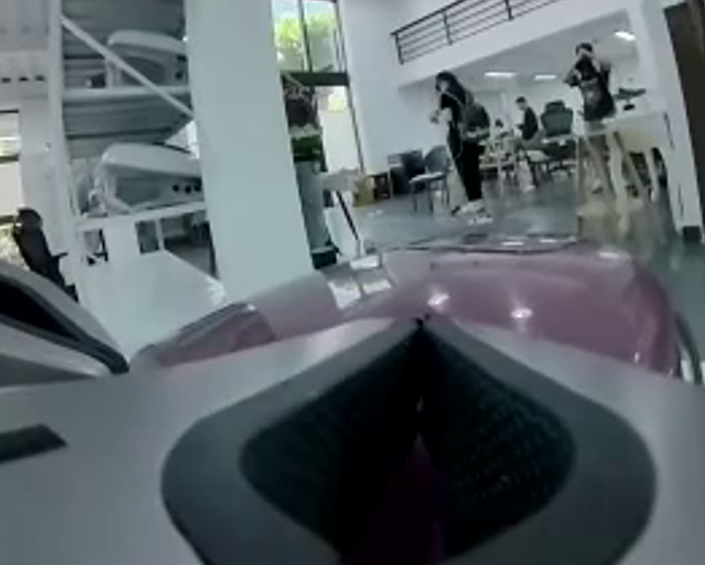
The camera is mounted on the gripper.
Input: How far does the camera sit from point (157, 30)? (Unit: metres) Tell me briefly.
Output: The z-distance from the camera to point (157, 30) is 1.653 m.
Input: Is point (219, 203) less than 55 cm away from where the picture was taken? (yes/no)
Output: no
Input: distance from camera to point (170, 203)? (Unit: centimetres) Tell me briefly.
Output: The z-distance from the camera to point (170, 203) is 144.9 cm.
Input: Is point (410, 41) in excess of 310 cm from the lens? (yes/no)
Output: yes
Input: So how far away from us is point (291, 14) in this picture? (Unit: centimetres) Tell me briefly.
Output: The distance between the lens and point (291, 14) is 657.5 cm.
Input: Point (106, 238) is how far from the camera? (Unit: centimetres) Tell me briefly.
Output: The z-distance from the camera to point (106, 238) is 363.3 cm.
